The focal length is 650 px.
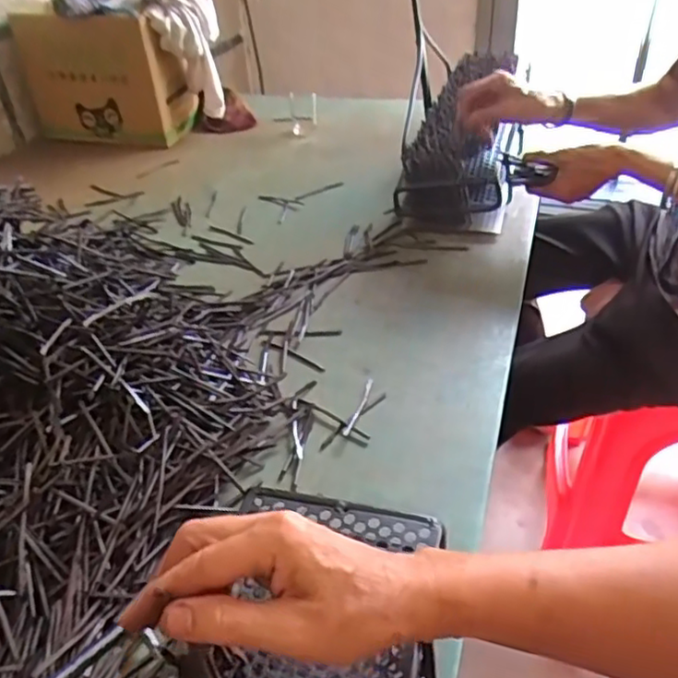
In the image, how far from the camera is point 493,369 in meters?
0.703

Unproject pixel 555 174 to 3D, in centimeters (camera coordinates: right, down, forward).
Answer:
(27.9, -21.1, 83.2)

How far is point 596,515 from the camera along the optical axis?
3.431 ft

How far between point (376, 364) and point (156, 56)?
884 mm

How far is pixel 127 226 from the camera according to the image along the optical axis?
1.013 m

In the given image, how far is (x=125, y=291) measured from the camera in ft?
2.262

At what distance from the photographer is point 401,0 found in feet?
6.053

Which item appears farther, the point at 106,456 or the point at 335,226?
the point at 335,226

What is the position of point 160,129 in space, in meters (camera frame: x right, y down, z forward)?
(-0.366, -0.430, 1.339)

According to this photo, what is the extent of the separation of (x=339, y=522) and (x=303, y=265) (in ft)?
1.740

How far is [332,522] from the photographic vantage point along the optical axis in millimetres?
448

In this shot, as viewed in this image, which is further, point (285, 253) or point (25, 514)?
point (285, 253)

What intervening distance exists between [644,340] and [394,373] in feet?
1.159

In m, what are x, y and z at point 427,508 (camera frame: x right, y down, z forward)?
(0.075, 0.144, 0.544)

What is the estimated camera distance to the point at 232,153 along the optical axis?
1.297m

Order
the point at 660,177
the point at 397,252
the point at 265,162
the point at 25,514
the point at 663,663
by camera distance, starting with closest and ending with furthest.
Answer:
the point at 663,663
the point at 25,514
the point at 660,177
the point at 397,252
the point at 265,162

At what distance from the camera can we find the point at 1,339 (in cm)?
59.1

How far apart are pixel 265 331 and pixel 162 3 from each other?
2.582ft

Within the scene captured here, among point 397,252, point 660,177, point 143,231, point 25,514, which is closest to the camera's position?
point 25,514

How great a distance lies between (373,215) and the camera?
1.021 metres

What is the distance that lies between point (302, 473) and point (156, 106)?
0.998 meters

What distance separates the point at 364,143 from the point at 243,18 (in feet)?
4.379

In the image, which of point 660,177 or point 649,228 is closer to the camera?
point 660,177
